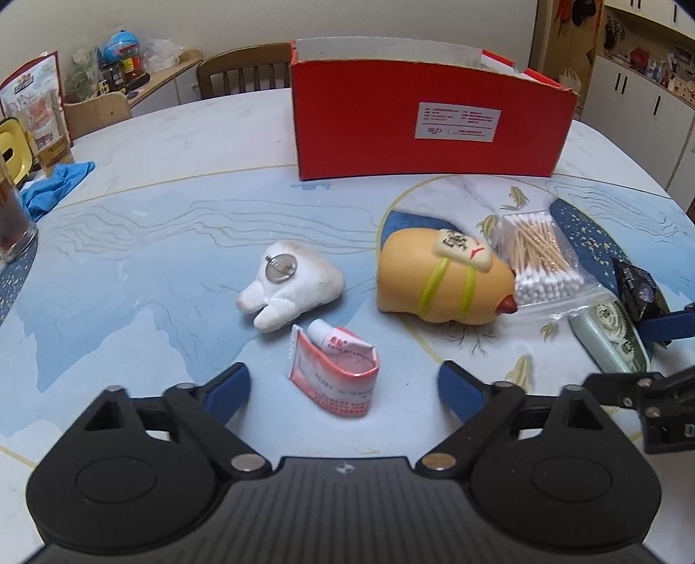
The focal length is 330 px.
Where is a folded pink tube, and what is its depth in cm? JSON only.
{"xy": [334, 372], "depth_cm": 13.2}
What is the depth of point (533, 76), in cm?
27.1
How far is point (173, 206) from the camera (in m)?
0.263
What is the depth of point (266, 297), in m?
0.169
